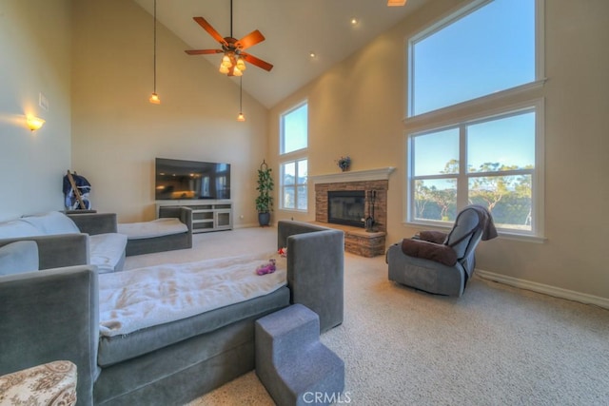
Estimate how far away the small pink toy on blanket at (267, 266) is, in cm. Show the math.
Edges: (256, 274), (275, 260)
Actual span ≈ 19.8 cm
Span in pixels = √((275 - 256)² + (274 - 260)²) = 24 px
Focal length ≈ 230 px
Distance from the camera = focal length × actual span / span in pixels = 230 × 19.8 / 24 = 189.8 cm
